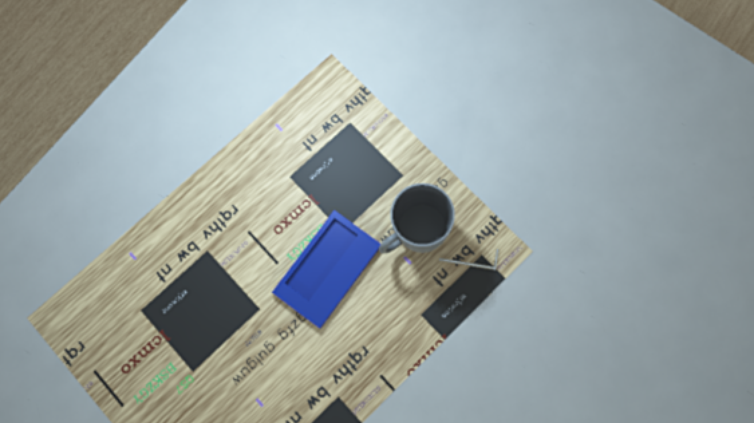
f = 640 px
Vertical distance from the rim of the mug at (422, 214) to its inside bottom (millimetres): 101
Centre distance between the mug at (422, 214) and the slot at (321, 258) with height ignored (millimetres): 152
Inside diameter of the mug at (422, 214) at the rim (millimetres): 79
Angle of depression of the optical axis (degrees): 78
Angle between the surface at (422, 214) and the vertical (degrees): 90
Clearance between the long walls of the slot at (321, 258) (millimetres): 43
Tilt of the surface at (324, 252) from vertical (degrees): 90
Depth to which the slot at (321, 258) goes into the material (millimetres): 8
